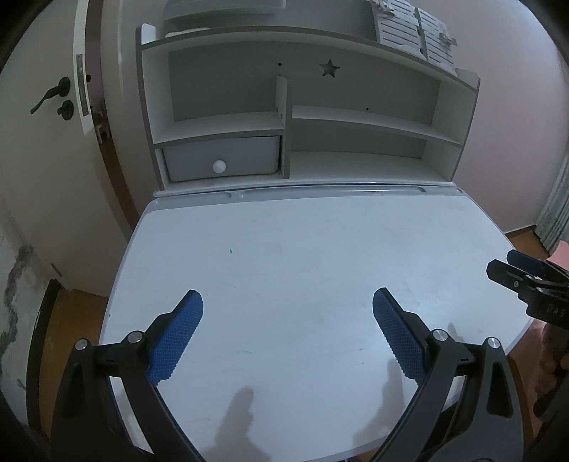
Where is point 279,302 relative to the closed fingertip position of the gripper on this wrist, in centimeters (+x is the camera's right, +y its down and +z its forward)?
(-0.6, 4.5, 10.3)

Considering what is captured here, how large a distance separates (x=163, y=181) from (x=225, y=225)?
18.9 cm

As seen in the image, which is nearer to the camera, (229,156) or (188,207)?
(188,207)

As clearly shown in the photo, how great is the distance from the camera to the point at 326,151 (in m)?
0.549

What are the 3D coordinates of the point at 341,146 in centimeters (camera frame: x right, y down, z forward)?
(15.2, -22.7, 54.7)

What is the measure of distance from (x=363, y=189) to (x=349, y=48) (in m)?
0.335

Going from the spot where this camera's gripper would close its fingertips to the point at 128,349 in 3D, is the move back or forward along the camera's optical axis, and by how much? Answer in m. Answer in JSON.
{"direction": "back", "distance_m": 0.076}

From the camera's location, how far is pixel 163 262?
10.31 inches

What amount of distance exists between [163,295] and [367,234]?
0.297 meters

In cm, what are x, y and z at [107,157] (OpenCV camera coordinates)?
(-50.4, -20.8, 44.2)

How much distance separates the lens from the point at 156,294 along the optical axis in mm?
225

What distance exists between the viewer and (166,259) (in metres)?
0.266

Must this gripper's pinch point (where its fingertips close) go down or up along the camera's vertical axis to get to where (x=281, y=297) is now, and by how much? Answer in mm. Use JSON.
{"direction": "down", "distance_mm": 40}

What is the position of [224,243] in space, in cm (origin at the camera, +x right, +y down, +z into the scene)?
(-8.4, 1.8, 29.5)

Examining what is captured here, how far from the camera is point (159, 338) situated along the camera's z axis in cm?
6.5

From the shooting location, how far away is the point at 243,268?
0.872 ft

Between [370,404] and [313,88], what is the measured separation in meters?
0.574

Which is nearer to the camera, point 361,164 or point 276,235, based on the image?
point 276,235

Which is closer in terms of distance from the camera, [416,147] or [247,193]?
[247,193]

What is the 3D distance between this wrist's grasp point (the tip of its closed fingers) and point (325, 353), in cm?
11.3

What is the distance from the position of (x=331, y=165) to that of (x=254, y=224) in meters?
0.262

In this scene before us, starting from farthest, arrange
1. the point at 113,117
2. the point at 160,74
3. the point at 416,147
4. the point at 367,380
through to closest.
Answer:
1. the point at 416,147
2. the point at 113,117
3. the point at 160,74
4. the point at 367,380

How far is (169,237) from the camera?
296 millimetres

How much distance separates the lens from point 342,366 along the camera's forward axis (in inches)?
7.04

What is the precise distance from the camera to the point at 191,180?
1.362 ft

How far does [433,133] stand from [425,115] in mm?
125

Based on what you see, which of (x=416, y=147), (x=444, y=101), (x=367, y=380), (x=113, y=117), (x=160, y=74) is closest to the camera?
(x=367, y=380)
